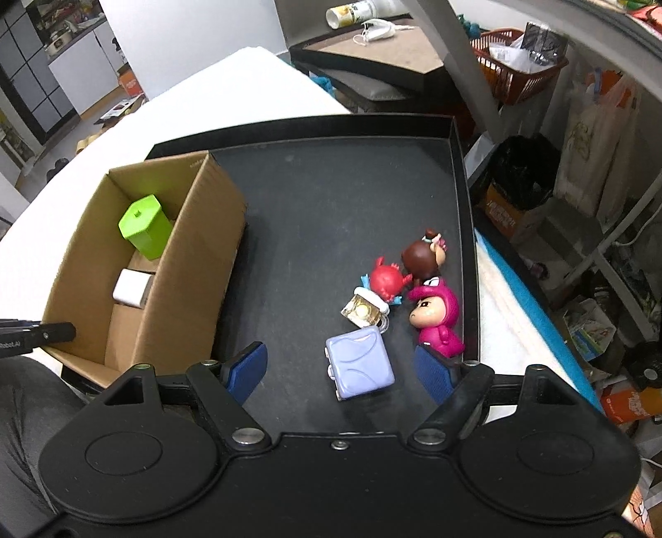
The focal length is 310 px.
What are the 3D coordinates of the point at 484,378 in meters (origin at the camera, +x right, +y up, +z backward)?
(0.042, -0.031, -0.081)

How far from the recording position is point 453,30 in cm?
28.1

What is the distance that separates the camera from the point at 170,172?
0.848 ft

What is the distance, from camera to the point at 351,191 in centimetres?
32.1

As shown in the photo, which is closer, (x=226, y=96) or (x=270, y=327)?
(x=270, y=327)

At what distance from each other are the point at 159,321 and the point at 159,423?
0.156 meters

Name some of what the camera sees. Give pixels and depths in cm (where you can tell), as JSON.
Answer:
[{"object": "mask", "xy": [372, 30], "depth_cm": 60.2}, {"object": "lilac suitcase toy", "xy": [359, 362], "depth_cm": 20.9}, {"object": "green hexagonal container", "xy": [144, 227], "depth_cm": 26.5}, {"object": "black tray", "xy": [332, 216], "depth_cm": 31.1}, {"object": "red basket", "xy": [517, 70]}, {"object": "gold-and-white trinket", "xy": [364, 310], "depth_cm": 24.6}]

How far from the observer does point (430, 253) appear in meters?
0.243

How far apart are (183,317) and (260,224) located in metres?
0.144

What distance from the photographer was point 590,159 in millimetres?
370

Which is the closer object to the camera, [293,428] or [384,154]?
[293,428]

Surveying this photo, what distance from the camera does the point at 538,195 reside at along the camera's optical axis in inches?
21.59

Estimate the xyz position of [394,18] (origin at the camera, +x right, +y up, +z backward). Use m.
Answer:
(0.154, 0.730, -0.649)

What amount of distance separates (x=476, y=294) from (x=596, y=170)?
1.341ft

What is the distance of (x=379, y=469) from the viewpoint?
0.049 metres

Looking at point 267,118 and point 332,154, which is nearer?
point 332,154

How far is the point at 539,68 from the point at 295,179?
1.592 ft

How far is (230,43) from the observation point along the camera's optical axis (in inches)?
48.20
